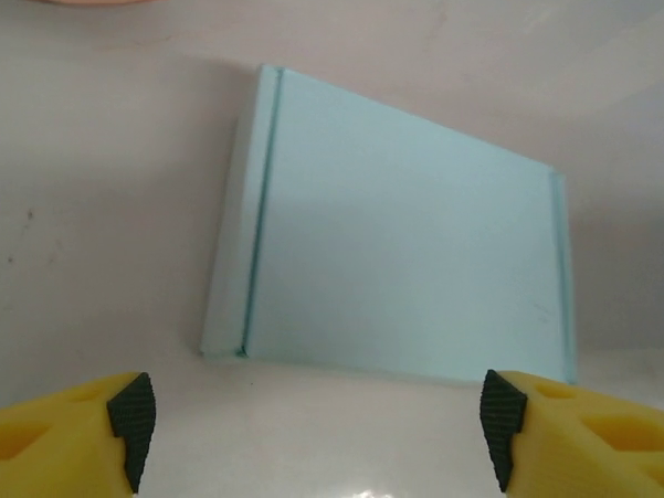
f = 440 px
(1) Is the folded pale blue box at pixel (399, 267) sitting left or right of the fingertips?
Solution: right
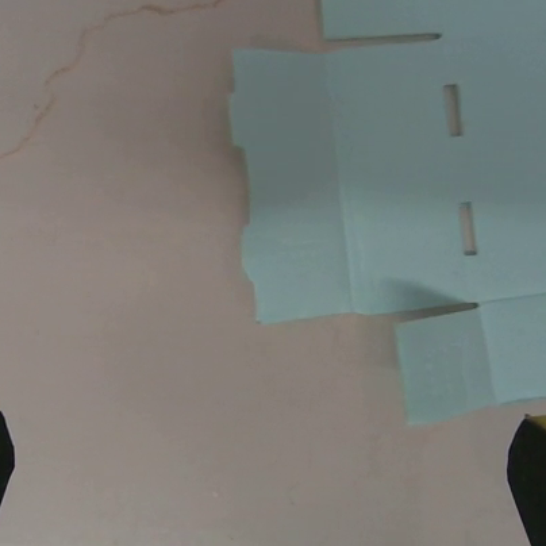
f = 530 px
(2) Is the pale-blue paper box blank at pixel (499, 181) sitting left or right of the fingertips?
Solution: right
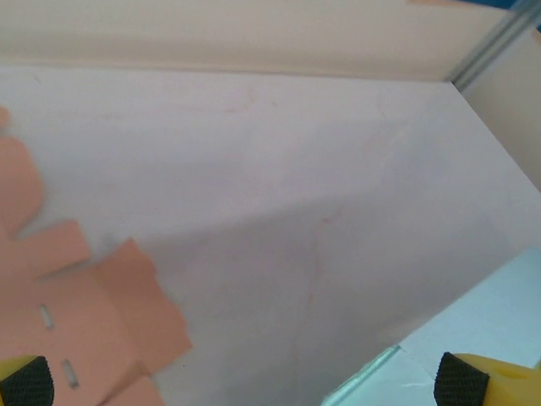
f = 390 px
(3) Is the orange blank at pixel (10, 291) sitting left or right of the fingertips?
Solution: left
